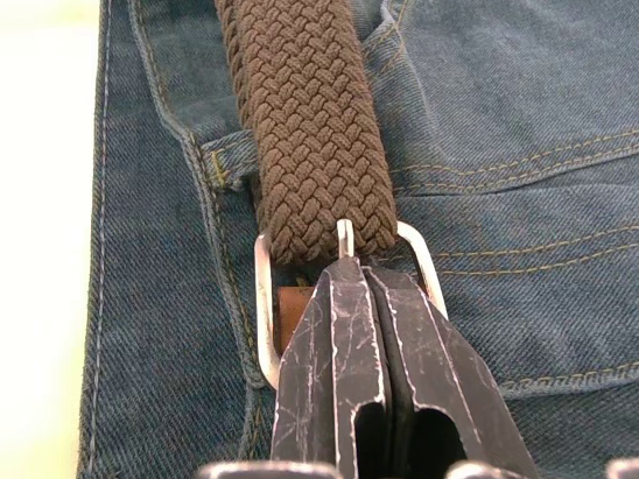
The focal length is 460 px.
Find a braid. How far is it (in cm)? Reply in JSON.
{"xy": [303, 99], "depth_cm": 11.8}
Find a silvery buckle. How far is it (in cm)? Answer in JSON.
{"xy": [267, 316], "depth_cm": 10.0}
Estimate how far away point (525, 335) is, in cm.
11.3
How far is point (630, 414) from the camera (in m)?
0.11
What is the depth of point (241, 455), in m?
0.10
